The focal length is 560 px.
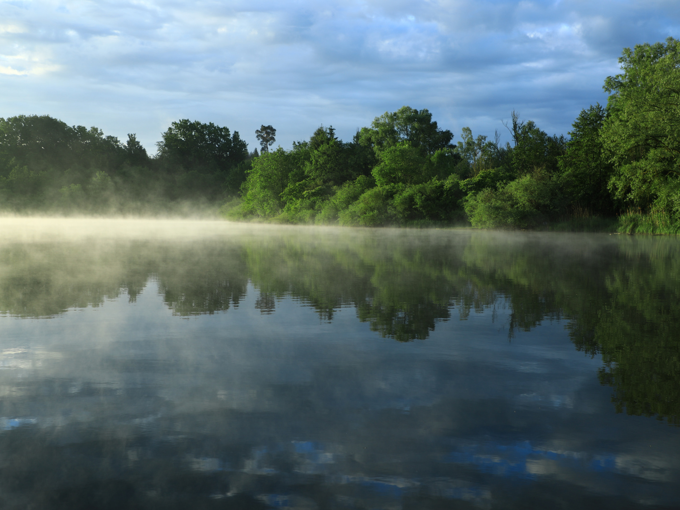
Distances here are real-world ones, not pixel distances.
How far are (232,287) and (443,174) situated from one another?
5060 cm

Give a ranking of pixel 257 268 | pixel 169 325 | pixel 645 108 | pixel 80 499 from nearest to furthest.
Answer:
pixel 80 499, pixel 169 325, pixel 257 268, pixel 645 108

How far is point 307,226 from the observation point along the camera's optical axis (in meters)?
55.8

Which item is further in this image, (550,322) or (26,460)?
(550,322)

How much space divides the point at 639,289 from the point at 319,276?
23.1 ft

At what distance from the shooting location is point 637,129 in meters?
34.6

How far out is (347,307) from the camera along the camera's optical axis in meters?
9.41

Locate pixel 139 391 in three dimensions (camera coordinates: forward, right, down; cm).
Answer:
(506, -181, 123)

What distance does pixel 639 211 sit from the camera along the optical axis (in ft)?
131

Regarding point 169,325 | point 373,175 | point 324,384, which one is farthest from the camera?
point 373,175

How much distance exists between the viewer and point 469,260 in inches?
711

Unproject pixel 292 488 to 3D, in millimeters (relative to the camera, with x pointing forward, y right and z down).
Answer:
(3345, -284, 1401)

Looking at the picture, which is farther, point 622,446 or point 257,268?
point 257,268

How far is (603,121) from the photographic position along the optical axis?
137ft

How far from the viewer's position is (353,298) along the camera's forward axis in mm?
10310

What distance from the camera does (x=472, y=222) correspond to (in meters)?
45.2

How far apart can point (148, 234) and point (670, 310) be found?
3099 centimetres

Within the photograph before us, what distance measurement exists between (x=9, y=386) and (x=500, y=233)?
36116 mm

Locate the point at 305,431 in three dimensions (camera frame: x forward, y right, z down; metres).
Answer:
(4.13, -0.25, 1.30)

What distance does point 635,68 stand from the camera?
41.8 meters

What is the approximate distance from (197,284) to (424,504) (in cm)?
971

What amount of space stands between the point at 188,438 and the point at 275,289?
301 inches

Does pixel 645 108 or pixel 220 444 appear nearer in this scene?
pixel 220 444
